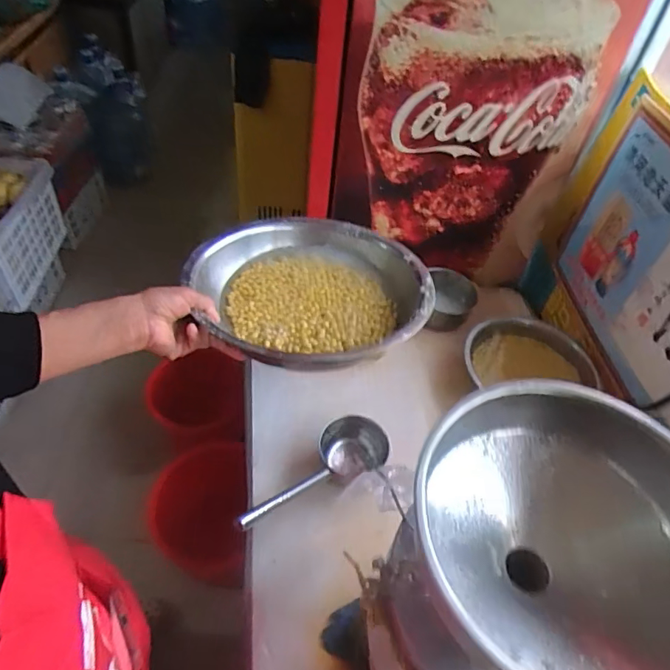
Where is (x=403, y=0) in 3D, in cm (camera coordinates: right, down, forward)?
(13.3, -65.1, 97.9)

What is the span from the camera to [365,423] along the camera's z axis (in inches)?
42.56

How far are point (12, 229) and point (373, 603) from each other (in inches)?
68.94

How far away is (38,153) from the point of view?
1.93 m

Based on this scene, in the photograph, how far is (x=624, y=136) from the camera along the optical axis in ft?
4.00

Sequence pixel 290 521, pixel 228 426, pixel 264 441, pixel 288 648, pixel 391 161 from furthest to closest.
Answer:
1. pixel 228 426
2. pixel 391 161
3. pixel 264 441
4. pixel 290 521
5. pixel 288 648

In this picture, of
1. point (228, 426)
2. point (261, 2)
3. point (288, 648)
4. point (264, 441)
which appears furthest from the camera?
point (261, 2)

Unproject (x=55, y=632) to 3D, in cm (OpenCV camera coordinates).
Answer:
(-15.7, 16.8, 28.4)

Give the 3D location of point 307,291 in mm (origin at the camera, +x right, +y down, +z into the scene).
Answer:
(-39, -61, 709)

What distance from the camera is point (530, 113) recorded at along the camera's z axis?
1145 mm

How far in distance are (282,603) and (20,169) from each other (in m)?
1.77

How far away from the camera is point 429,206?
51.79 inches

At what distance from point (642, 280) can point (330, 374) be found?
29.37 inches

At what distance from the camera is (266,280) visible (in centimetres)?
72.5

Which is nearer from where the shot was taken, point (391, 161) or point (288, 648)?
point (288, 648)

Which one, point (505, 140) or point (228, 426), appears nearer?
point (505, 140)

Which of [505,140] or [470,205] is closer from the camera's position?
[505,140]

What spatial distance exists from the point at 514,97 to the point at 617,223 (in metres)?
0.44

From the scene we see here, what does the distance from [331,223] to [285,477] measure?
54.3 cm

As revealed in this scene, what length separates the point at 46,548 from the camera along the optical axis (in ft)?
0.99

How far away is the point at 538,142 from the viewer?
3.893 ft

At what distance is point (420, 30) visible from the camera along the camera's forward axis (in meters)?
1.03

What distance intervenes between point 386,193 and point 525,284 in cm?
54.9
